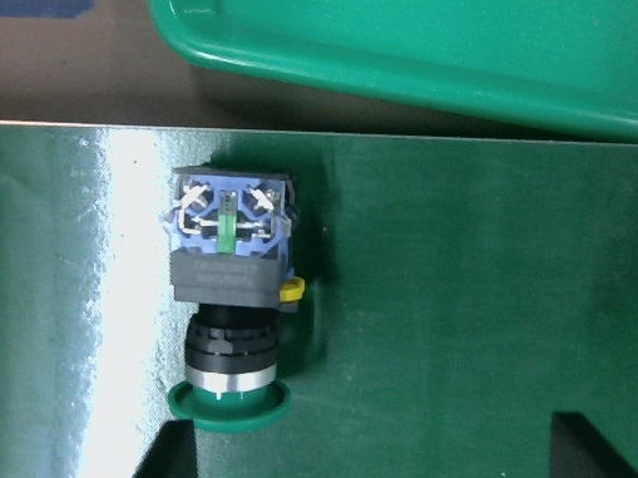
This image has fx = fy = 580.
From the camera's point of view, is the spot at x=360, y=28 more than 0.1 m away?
Yes

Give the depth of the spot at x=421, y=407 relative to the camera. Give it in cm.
Approximately 19.8 cm.

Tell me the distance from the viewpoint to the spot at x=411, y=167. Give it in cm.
It's roughly 18.6 cm from the lens.

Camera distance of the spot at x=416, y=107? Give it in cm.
24.9 cm.

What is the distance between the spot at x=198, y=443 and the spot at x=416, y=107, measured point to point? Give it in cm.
Close to 15.9 cm.

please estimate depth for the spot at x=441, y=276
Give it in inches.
The camera is 7.5 in from the spot at x=441, y=276.

